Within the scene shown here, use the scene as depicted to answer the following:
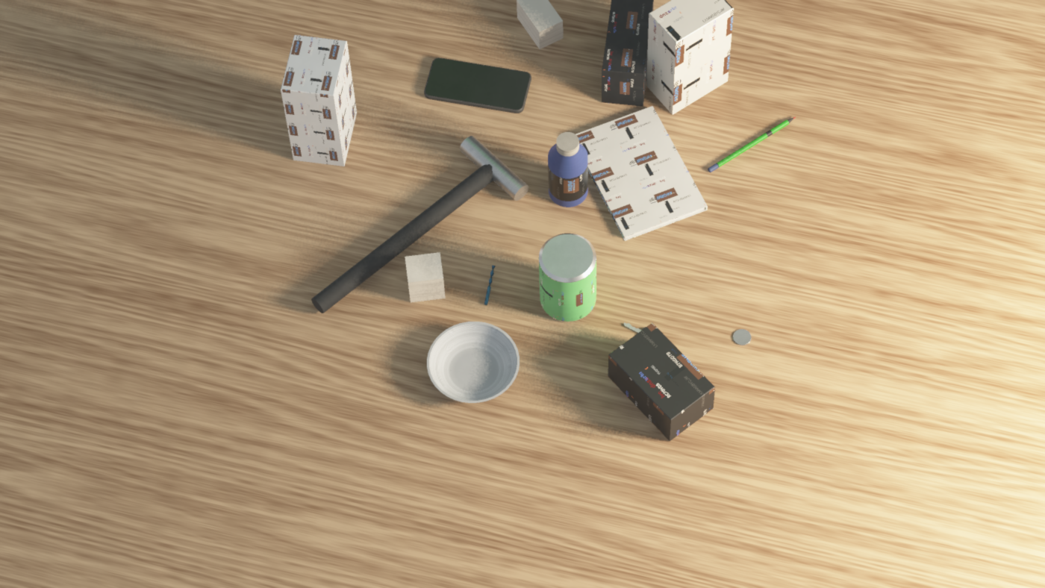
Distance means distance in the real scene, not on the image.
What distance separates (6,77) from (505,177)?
28.62 inches

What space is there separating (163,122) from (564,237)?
621mm

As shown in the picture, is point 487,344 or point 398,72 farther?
point 398,72

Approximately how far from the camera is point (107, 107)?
3.54m

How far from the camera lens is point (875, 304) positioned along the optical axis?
3.35 m

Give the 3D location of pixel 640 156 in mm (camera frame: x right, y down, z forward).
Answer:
(161, -187, 3468)

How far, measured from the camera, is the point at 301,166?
3483 millimetres

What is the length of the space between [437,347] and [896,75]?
30.08 inches

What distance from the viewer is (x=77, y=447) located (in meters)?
3.27

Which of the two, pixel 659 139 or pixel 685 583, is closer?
pixel 685 583

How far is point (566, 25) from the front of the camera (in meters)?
3.59

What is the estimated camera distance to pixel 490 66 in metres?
3.55

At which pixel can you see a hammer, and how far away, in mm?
(427,220), 3407 mm

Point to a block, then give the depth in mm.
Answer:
(425,277), 3331 mm

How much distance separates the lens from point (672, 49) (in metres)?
3.39

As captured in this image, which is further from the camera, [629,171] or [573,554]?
[629,171]

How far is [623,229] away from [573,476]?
0.37 meters

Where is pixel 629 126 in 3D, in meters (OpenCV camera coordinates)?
(0.147, -0.229, 3.492)

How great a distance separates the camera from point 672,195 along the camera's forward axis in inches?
135.22
